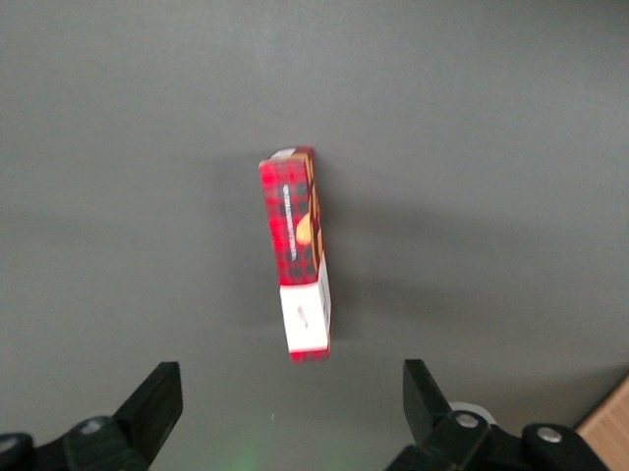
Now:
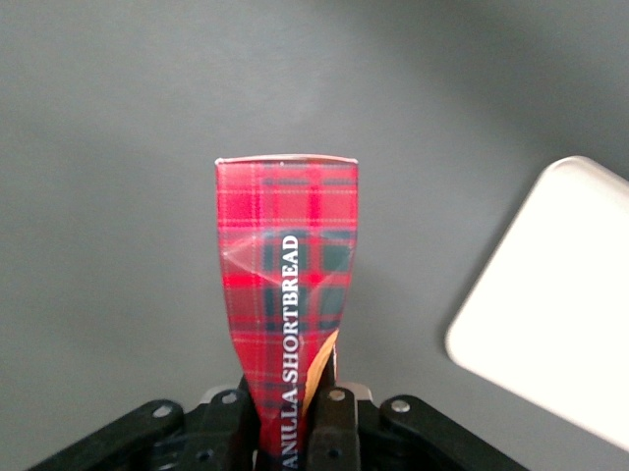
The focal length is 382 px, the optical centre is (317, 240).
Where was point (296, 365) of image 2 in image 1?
moved
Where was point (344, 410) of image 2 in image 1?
on the gripper
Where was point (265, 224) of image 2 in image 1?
moved
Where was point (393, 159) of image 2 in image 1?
[570, 91]
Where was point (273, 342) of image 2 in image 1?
moved
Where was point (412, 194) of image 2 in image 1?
[597, 120]
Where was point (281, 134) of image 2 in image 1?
[450, 108]
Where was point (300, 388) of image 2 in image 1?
moved
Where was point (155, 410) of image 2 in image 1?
on the gripper
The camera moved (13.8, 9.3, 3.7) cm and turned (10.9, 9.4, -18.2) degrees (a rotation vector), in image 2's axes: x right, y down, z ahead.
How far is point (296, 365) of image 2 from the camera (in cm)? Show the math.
Match in image 1: it moved, so can't triangulate
Depth by eye ≈ 12.1 cm
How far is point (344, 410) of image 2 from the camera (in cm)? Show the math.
Match in image 1: it moves with the camera, so can't triangulate
Depth by eye ≈ 10.8 cm
